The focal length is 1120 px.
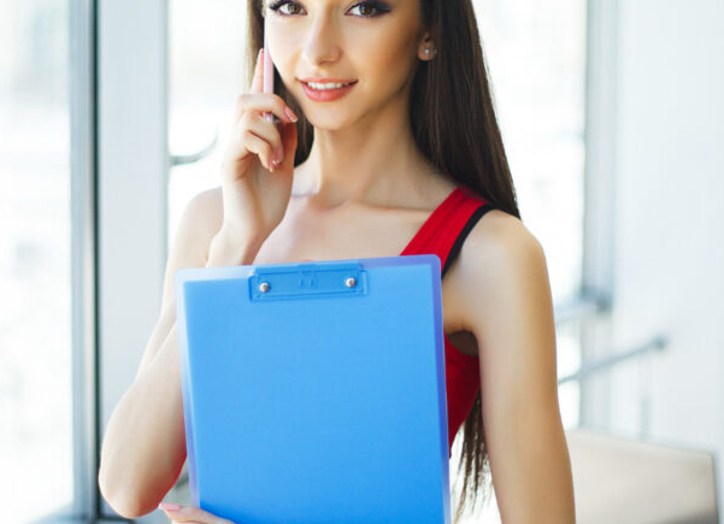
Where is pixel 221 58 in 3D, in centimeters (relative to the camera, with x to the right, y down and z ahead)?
(-28, -41, 229)

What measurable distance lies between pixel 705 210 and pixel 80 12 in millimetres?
2622

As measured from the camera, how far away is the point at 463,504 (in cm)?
125

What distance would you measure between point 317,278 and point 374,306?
0.05m

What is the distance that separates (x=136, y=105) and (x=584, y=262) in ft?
9.12

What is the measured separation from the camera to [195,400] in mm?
903

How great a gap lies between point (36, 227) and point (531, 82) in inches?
94.9

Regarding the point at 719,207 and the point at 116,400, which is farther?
the point at 719,207

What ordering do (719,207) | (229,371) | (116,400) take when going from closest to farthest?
(229,371)
(116,400)
(719,207)

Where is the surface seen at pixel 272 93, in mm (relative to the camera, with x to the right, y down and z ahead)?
(-84, -160, 1070)

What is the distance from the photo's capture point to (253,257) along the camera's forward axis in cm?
106

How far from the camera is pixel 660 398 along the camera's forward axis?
13.3 feet

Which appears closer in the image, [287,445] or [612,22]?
[287,445]

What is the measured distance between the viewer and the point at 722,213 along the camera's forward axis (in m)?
3.78

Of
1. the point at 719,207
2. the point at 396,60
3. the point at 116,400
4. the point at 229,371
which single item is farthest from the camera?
the point at 719,207

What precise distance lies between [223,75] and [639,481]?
1.14 meters

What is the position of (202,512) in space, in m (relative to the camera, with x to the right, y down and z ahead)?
(-0.13, 0.21, 0.92)

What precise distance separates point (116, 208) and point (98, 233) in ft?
0.18

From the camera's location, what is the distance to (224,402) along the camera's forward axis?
0.90 metres

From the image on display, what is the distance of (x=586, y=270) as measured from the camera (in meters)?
4.32

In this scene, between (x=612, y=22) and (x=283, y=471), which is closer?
(x=283, y=471)

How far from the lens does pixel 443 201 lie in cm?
110

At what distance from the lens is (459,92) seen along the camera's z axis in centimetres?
112
